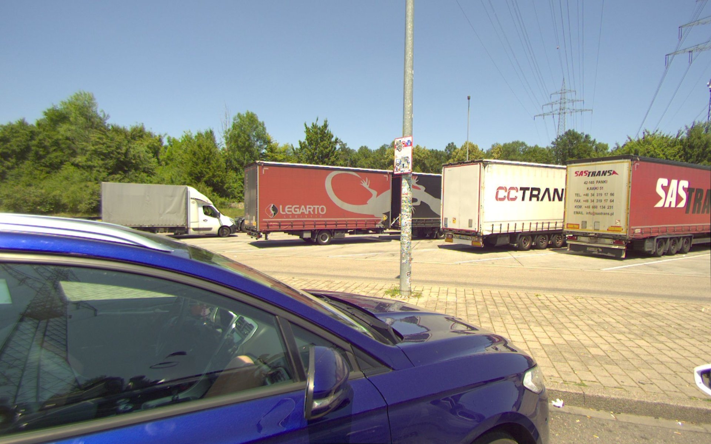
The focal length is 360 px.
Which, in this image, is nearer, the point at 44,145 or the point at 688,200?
the point at 688,200

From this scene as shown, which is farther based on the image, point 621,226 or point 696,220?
point 696,220

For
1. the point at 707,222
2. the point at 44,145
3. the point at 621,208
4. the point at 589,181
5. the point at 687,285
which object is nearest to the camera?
the point at 687,285

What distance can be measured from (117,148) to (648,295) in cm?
4169

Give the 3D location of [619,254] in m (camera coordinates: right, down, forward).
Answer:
(10.94, 1.21, 15.26)

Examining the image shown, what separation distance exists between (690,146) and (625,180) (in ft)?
103

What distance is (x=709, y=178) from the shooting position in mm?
18369

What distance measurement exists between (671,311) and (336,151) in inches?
1676

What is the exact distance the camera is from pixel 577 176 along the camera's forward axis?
15.8 m

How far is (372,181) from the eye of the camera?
20.5m

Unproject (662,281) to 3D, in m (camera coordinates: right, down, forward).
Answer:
(7.72, 1.39, 9.25)

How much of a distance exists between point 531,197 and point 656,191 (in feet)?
15.7

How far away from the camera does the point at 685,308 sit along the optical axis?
19.2ft

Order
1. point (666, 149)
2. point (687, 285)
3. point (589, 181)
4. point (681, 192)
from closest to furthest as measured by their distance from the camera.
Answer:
point (687, 285)
point (589, 181)
point (681, 192)
point (666, 149)

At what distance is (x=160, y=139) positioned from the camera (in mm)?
45359

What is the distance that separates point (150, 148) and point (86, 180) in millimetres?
16765

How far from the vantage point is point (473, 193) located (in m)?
16.1

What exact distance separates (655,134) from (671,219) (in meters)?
29.5

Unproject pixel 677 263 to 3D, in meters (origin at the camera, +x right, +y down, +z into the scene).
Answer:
(11.40, 1.35, 13.01)

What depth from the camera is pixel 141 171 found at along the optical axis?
122 feet

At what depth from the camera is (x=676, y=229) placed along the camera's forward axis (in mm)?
16741

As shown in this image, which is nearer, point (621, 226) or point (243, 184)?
point (621, 226)

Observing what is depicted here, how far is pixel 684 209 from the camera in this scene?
1705 cm
